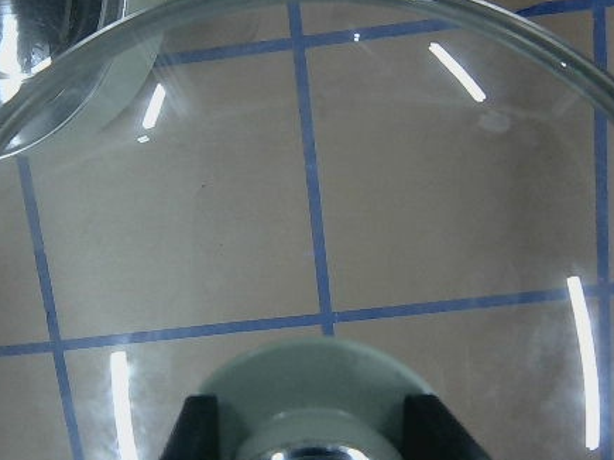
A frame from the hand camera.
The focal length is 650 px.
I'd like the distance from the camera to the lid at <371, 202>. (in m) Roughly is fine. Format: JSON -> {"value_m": 0.55}
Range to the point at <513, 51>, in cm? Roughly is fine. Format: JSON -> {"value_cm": 20}
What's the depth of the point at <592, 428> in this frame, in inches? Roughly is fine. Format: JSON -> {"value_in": 23}
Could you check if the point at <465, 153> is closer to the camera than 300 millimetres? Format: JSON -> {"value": false}
